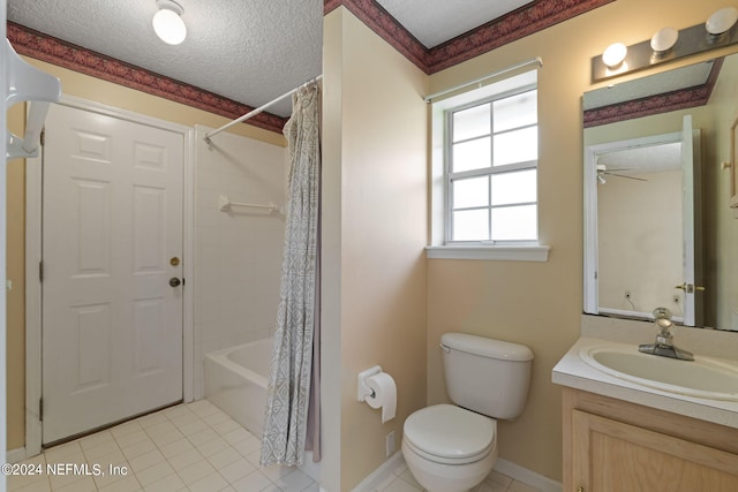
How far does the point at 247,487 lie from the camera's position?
5.22ft

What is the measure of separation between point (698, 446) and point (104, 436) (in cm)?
286

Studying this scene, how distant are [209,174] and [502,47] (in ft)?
7.16

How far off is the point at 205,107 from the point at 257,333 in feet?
6.24

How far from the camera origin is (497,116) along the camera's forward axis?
1.89m

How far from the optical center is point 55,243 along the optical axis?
74.9 inches

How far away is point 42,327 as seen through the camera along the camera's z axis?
186 centimetres

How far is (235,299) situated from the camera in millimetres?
2682

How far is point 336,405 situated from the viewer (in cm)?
147

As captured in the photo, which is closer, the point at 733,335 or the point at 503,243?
the point at 733,335

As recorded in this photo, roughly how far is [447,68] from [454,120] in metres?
0.30

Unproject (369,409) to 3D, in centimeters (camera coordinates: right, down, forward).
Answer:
(0, 81, 160)

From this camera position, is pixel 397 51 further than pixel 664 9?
Yes

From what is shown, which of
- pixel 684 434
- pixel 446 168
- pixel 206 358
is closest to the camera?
pixel 684 434

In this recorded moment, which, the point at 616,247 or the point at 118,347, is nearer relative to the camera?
the point at 616,247

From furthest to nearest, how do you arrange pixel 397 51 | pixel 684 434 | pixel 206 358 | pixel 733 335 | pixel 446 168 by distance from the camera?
pixel 206 358 → pixel 446 168 → pixel 397 51 → pixel 733 335 → pixel 684 434

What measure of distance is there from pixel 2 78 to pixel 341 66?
50.3 inches

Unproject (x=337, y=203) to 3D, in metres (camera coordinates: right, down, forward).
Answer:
(-0.14, -0.19, 1.47)

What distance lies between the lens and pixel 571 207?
59.8 inches

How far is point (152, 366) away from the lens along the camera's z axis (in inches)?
89.7

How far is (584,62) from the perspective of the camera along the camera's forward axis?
149 cm

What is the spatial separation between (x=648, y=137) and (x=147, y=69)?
2.94 meters

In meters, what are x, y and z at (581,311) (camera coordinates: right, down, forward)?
(0.98, 0.30, 1.48)
